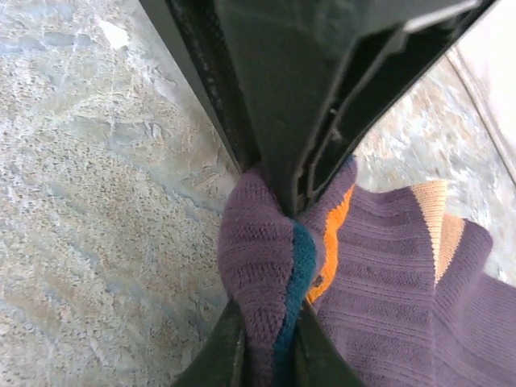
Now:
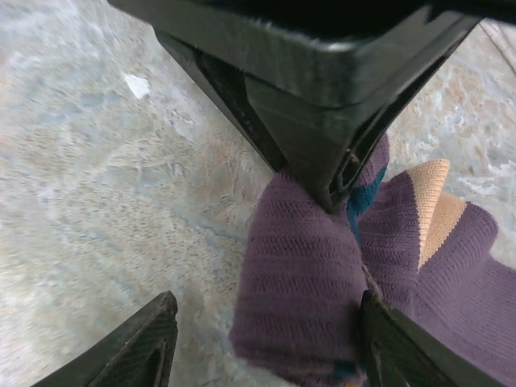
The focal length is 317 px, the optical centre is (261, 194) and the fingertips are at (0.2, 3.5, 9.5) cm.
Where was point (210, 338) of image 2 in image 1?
[186, 321]
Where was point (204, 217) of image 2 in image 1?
[183, 185]
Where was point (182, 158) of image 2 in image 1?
[162, 119]
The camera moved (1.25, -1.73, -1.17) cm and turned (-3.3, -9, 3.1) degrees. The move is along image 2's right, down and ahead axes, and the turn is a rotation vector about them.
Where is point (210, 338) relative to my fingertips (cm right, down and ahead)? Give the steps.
Match in image 1: (186, 321)
Lens distortion: small
Without the rotation = (186, 321) rotated by (3.3, 9, -3.1) degrees = (244, 300)
Disparity in y = 300 - 338 = -38 px
Pixels from centre = 300 - 194 = 106 px
Depth = (focal length · move down - pixels from centre · move ahead) / disparity = (317 · (-1.73) - 106 · (-1.17)) / (-38) = (-548.41 - (-124.02)) / (-38) = -424.39 / (-38) = 11.2 cm
Right of the camera = (x - centre x) · depth / focal length = (210 - 261) · 11.2 / 317 = -1.8 cm
Down from the camera = (y - centre y) · depth / focal length = (338 - 194) · 11.2 / 317 = 5.1 cm
From the fingertips = (right, down, depth) - fingertips = (-1.8, 5.1, 11.2) - (0.2, 3.5, 9.5) = (-2.0, 1.6, 1.7) cm
Is that point where the fingertips would close? no
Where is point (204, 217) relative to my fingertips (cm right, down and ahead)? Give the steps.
Match in image 1: (183, 185)
Lens distortion: small
Without the rotation = (183, 185) rotated by (3.3, 9, -3.1) degrees = (233, 170)
Disparity in y = 170 - 217 = -47 px
Pixels from centre = 170 - 194 = -24 px
Depth = (focal length · move down - pixels from centre · move ahead) / disparity = (317 · (-1.73) - (-24) · (-1.17)) / (-47) = (-548.41 - 28.08) / (-47) = -576.49 / (-47) = 12.3 cm
Right of the camera = (x - centre x) · depth / focal length = (204 - 261) · 12.3 / 317 = -2.2 cm
Down from the camera = (y - centre y) · depth / focal length = (217 - 194) · 12.3 / 317 = 0.9 cm
From the fingertips = (right, down, depth) - fingertips = (-2.2, 0.9, 12.3) - (0.2, 3.5, 9.5) = (-2.4, -2.6, 2.8) cm
Is that point where the fingertips would close? no
